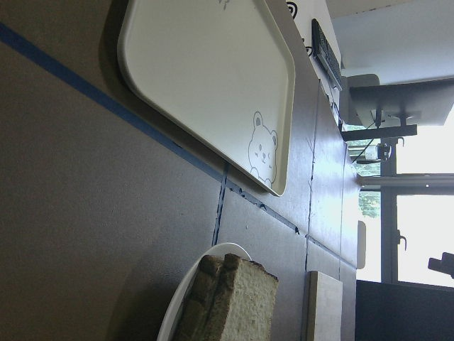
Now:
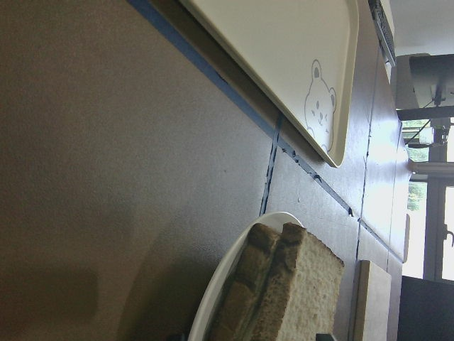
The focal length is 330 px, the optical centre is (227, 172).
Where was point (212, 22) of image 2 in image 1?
[167, 111]
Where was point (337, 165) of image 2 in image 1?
[279, 195]
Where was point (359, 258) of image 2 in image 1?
[308, 269]
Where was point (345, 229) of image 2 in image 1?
[293, 246]
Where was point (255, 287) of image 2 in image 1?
[205, 303]
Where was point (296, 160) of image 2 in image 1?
[243, 195]
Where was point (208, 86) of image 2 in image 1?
[167, 153]
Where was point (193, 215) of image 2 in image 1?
[157, 251]
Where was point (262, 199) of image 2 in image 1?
[213, 231]
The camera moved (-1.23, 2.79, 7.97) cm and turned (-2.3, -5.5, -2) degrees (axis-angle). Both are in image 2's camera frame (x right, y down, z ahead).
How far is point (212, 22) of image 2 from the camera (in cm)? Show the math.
In image 1: (167, 111)
Lens distortion: small
Corrected for the turn = (167, 111) rotated by (2.3, 5.5, 2) degrees = (201, 97)
Shift in y = 97 − 22 = 75 px
Pixels from centre = 97 − 172 = -75 px
Depth = (focal length × move down − pixels from centre × move ahead) / shift = (330 × 2.79 − (-75) × 7.97) / 75 = (920.7 − (-597.75)) / 75 = 1518.45 / 75 = 20.2 cm
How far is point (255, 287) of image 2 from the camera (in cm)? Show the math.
In image 1: (205, 303)
Lens distortion: small
Corrected for the turn = (205, 303) rotated by (2.3, 5.5, 2) degrees = (233, 287)
Shift in x = 233 − 255 = -22 px
Pixels from centre = 233 − 227 = 6 px
Depth = (focal length × move right − pixels from centre × move ahead) / shift = (330 × (-1.23) − 6 × 7.97) / (-22) = (-405.9 − 47.82) / (-22) = -453.72 / (-22) = 20.6 cm
